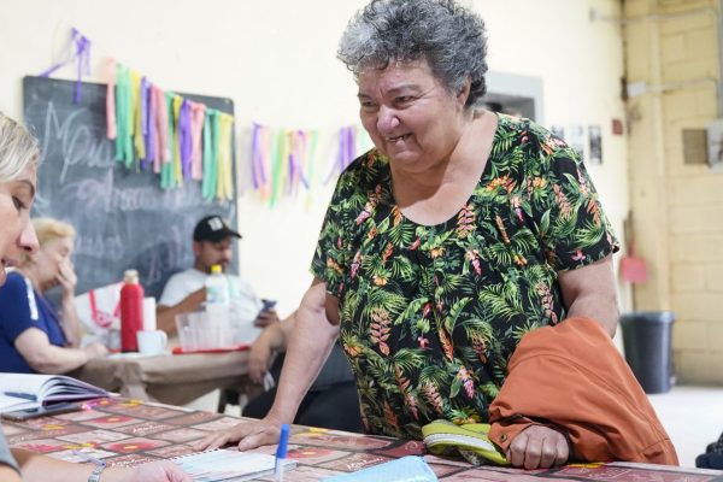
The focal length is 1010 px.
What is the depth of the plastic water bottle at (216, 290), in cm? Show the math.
Edges: (216, 263), (218, 311)
Real span across the line of sight ≈ 20.3 cm
Span in the image = √((218 - 216)² + (311 - 263)²) = 48 px
Depth = focal length × real span / span in the image = 1010 × 20.3 / 48 = 427.1 cm
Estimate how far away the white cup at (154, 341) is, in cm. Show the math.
Edges: (137, 342), (167, 342)
Real span across the line of sight ≈ 11.5 cm
Span in the image = 167 - 137 = 30 px
Depth = focal length × real span / span in the image = 1010 × 11.5 / 30 = 387.2 cm
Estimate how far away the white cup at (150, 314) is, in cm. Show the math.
Edges: (150, 297), (149, 330)
Real span across the line of sight ≈ 13.5 cm
Span in the image = √((150 - 149)² + (330 - 297)²) = 33 px
Depth = focal length × real span / span in the image = 1010 × 13.5 / 33 = 413.2 cm
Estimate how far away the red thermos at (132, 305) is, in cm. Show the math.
Edges: (132, 269), (130, 352)
Real span across the line of sight ≈ 33.2 cm
Span in the image = √((132 - 130)² + (352 - 269)²) = 83 px
Depth = focal length × real span / span in the image = 1010 × 33.2 / 83 = 404.0 cm
